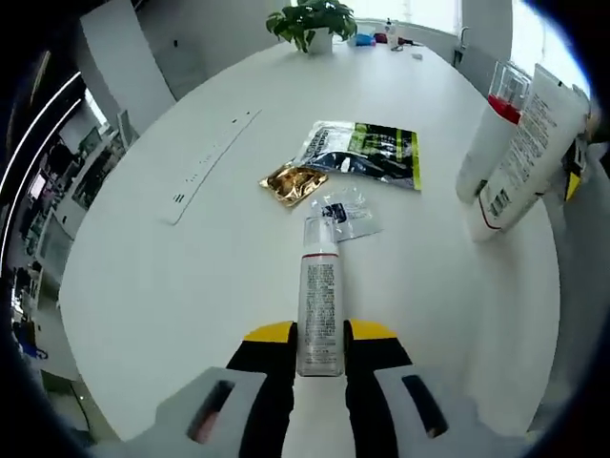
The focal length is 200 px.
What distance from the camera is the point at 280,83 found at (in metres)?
0.436

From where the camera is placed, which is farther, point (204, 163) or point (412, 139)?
point (204, 163)

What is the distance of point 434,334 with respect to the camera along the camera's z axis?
13.2 cm

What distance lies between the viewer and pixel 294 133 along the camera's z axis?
0.953 ft

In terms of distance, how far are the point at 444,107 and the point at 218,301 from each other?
51.8 cm

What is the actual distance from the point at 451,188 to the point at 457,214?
3.8cm

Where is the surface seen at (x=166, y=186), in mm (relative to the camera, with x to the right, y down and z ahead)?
(-256, -75, 290)

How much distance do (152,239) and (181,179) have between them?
0.376 ft

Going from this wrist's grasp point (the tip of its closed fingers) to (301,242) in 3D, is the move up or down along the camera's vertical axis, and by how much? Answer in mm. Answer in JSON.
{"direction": "up", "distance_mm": 37}

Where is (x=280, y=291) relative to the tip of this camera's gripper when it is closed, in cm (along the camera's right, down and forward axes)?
(-2.3, 0.7, 5.2)

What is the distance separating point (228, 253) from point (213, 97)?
22.82 inches

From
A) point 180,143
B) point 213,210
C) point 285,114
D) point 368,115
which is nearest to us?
point 213,210

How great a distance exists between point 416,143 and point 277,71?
1.834 ft

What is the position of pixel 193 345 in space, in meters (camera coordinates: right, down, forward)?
(-0.120, 0.121, 0.157)

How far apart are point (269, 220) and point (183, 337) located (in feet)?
0.537

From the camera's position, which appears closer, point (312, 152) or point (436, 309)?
point (436, 309)

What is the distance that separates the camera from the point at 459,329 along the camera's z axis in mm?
127

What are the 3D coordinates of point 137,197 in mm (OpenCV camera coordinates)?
(-354, -63, 301)

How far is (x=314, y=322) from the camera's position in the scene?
0.107 meters

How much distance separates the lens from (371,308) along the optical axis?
0.156m

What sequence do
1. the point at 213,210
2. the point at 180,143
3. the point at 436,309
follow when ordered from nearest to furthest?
1. the point at 436,309
2. the point at 213,210
3. the point at 180,143

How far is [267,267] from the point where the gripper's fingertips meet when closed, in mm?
76

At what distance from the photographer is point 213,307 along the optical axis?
0.576ft

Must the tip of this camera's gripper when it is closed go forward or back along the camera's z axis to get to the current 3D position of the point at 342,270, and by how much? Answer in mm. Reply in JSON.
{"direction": "forward", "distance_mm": 53}

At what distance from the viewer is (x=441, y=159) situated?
0.735 feet

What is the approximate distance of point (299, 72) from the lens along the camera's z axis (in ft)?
1.559
